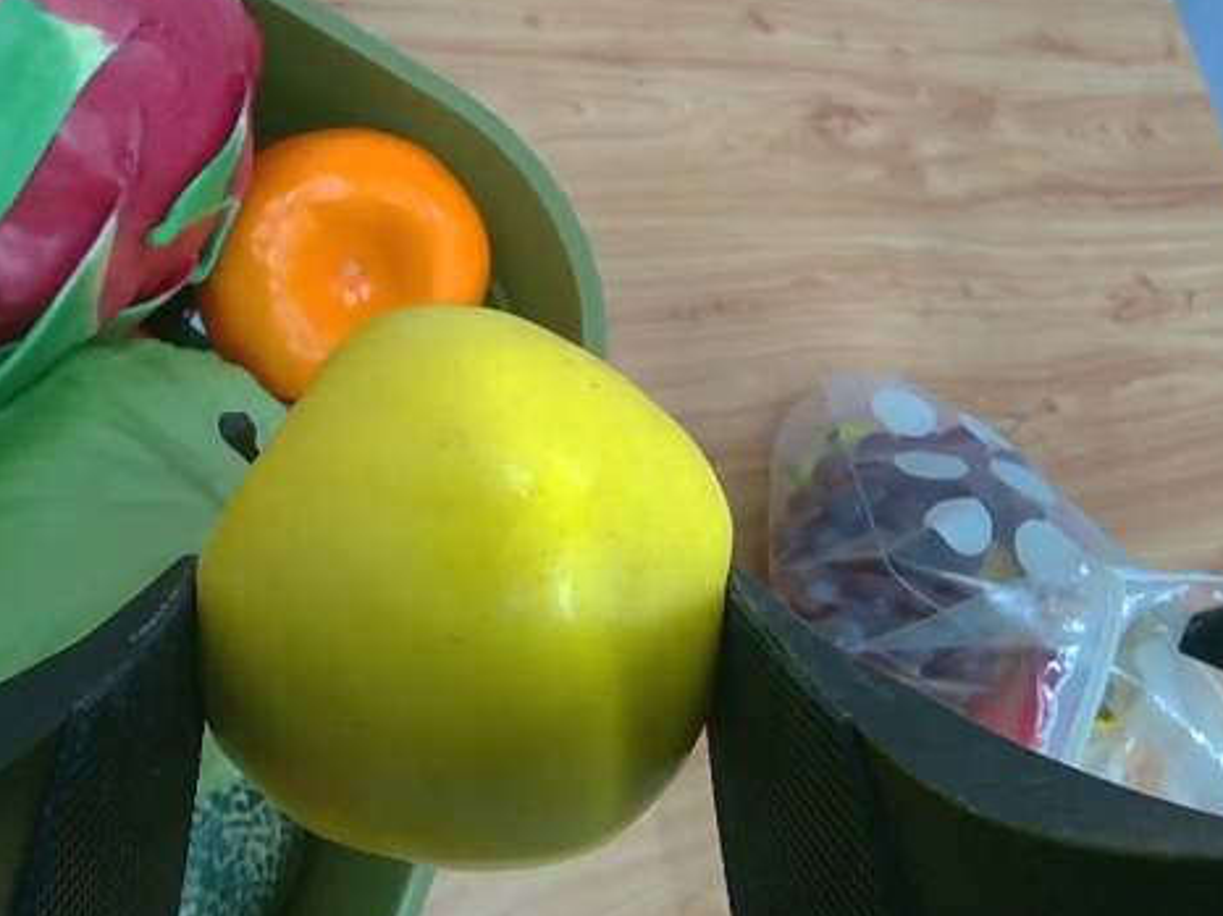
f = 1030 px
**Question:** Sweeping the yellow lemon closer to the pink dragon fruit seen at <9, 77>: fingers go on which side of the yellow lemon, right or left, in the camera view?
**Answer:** right

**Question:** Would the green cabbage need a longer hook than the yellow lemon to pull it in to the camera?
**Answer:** yes

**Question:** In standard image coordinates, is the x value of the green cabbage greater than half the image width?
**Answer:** no

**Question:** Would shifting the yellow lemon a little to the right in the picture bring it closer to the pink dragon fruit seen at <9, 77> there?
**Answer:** no

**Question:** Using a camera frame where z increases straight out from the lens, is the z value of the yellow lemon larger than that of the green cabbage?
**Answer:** no

